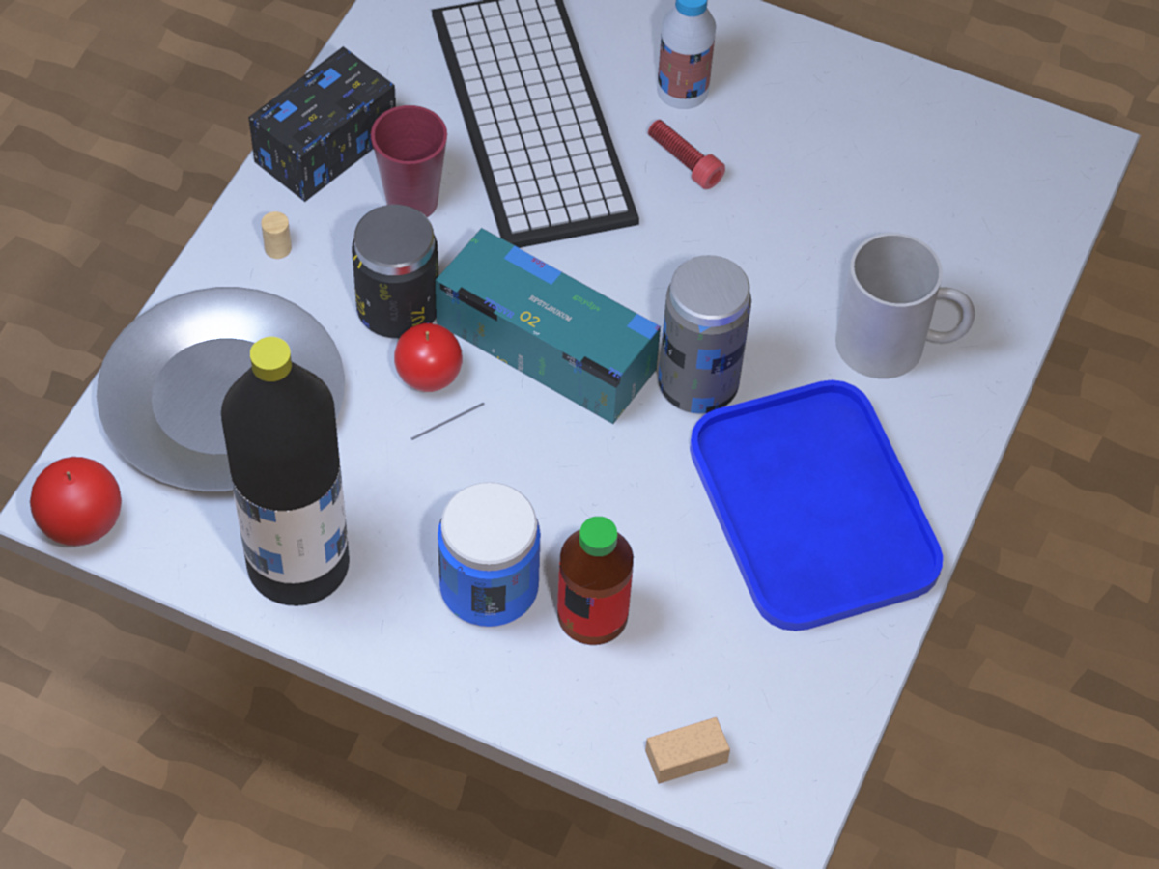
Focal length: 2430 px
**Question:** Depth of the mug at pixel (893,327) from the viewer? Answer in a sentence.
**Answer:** From the viewpoint of this photo, the mug at pixel (893,327) is 2.13 metres away.

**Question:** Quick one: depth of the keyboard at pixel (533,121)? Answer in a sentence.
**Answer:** From where the picture was taken, the keyboard at pixel (533,121) is about 2.33 metres away.

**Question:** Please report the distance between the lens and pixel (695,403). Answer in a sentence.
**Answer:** The distance from the camera to pixel (695,403) is 2.15 metres.

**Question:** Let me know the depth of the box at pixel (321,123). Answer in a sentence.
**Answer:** The box at pixel (321,123) has a depth from the camera of 2.25 metres.

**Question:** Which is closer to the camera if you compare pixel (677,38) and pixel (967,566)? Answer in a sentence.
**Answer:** Of the two, pixel (677,38) and pixel (967,566), the one nearest the camera is pixel (677,38).

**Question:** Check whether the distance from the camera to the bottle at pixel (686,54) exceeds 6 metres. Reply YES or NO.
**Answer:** NO

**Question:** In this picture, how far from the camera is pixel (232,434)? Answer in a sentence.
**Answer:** The distance from the camera to pixel (232,434) is 1.86 metres.

